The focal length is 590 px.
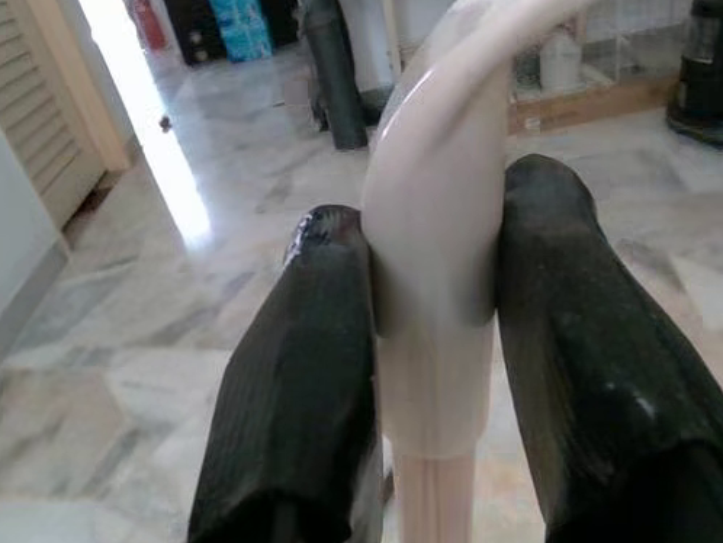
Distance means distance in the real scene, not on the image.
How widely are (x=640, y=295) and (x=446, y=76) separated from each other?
35mm

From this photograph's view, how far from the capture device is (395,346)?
9.6 cm

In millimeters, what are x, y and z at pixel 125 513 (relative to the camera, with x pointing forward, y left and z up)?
(1043, 404, -413)

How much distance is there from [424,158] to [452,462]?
73 mm

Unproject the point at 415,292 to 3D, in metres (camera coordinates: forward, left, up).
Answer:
(0.086, -0.008, -0.003)

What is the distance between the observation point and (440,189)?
0.074 metres

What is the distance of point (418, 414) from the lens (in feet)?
0.354

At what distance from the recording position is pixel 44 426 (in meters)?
1.262

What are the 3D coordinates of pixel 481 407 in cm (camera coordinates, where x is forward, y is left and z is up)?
(11.5, -2.3, -2.6)

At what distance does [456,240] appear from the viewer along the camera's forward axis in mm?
79

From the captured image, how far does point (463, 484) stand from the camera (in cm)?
13.3

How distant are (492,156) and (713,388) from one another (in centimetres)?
4.8

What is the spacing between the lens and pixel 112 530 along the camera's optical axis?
102.0cm

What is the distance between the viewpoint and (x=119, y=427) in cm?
120.9

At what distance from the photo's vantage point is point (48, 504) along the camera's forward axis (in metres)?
1.090
